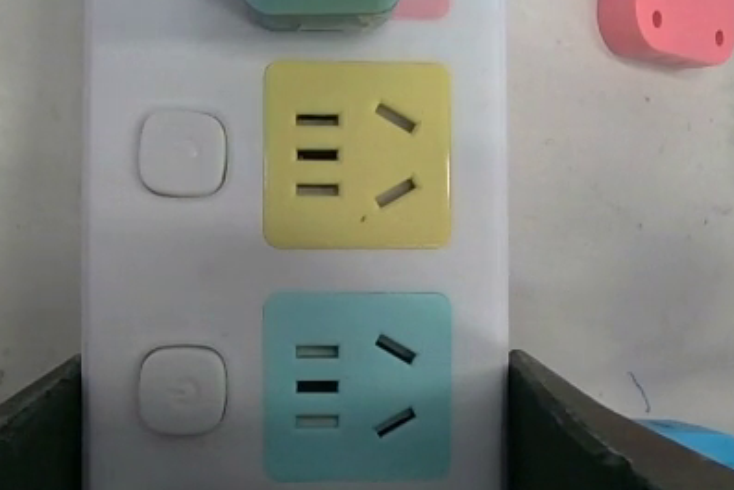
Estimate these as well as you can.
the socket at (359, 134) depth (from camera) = 0.13 m
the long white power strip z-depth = 0.13 m
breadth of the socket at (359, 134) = 0.03 m
